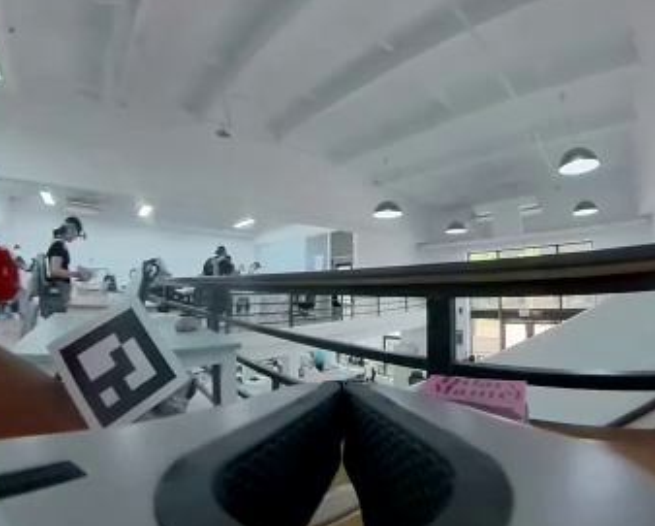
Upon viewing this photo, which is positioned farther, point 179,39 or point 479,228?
point 479,228

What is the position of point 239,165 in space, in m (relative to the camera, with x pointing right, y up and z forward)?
(-1.451, 1.549, 4.502)

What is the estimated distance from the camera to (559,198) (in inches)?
199.93

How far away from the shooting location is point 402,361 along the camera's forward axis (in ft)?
2.552

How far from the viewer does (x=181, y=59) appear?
2.766m

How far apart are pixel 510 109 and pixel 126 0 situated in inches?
194.83

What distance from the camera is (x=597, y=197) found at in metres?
4.475

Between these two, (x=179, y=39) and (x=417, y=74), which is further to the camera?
(x=417, y=74)

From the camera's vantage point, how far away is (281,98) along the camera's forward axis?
3.808 m

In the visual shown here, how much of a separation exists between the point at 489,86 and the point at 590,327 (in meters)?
3.503

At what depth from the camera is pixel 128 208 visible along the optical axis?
4.284 metres

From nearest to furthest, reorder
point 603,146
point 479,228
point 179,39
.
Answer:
point 179,39 → point 603,146 → point 479,228

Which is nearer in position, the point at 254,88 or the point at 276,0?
the point at 276,0

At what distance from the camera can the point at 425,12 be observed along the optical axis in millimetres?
2350

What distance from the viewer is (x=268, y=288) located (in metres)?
1.189

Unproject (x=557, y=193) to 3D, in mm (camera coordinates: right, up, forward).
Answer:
(4896, 1393, 5066)

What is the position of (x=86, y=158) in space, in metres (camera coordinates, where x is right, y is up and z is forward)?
(-3.331, 1.331, 3.244)

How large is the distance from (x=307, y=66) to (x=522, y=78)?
2.910 meters

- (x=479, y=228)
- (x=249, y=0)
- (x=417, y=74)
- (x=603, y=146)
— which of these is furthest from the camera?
(x=479, y=228)

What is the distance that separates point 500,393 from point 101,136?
4855mm

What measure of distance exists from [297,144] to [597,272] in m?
5.199

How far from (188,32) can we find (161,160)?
6.439 feet

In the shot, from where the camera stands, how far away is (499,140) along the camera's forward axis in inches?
169.68
